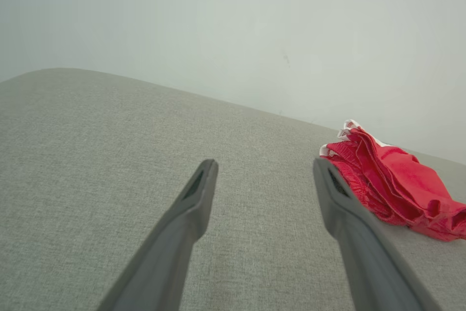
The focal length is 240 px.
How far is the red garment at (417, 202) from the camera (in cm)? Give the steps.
Physical size ≈ 16.8 cm
Edges: (342, 141), (460, 238)
Size in pixels = √((460 - 342)² + (238 - 141)²) = 153 px
Depth = focal length × physical size / size in pixels = 240 × 16.8 / 153 = 26.4 cm
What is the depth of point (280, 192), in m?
0.26
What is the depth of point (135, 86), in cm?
38.9
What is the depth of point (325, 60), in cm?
62.4
